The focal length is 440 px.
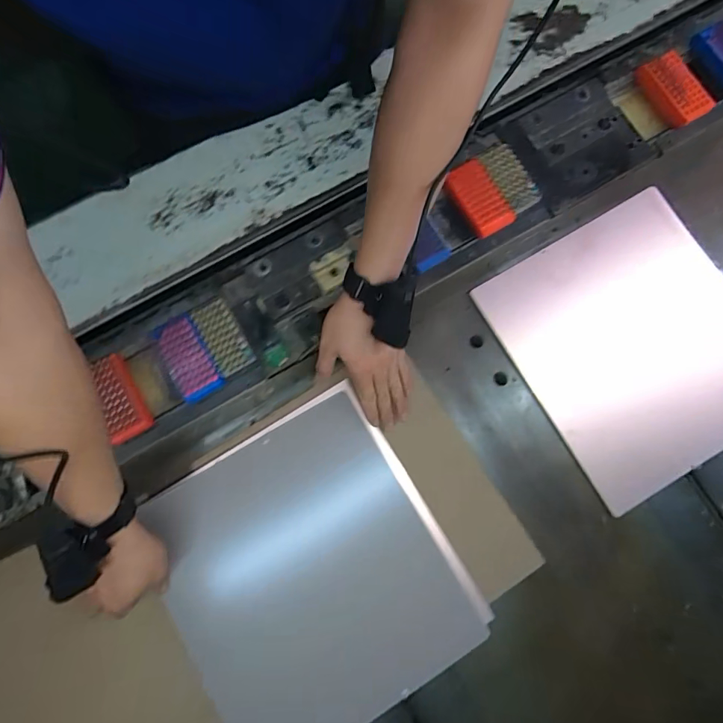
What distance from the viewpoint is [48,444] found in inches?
13.49

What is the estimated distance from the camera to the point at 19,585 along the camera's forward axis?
569 mm

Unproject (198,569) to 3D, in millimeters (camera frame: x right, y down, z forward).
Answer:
(-223, 284, 598)

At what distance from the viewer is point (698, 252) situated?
2.113 ft

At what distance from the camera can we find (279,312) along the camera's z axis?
624 millimetres

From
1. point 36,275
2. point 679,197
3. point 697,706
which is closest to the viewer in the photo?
point 36,275

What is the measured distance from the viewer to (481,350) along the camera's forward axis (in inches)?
24.33

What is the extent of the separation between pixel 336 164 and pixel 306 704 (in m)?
0.703

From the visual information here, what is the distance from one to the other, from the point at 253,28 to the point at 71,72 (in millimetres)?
239

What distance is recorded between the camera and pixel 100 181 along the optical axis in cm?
60.4

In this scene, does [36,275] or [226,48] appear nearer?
[36,275]

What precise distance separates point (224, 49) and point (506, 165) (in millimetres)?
430

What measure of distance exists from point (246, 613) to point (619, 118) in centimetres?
91.7

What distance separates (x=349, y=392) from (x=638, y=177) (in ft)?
1.843

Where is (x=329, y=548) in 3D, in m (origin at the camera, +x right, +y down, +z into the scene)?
(-0.046, 0.272, 0.635)

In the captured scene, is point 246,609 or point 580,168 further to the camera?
point 580,168

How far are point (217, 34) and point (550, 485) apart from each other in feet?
2.480

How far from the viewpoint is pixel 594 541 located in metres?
0.578

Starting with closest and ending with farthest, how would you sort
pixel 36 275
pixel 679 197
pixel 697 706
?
pixel 36 275
pixel 697 706
pixel 679 197

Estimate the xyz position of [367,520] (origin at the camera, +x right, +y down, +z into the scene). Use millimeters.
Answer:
(8, 234, 640)

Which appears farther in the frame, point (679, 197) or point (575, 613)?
point (679, 197)

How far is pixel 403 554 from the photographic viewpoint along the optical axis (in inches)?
23.73

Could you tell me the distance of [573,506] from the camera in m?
0.582
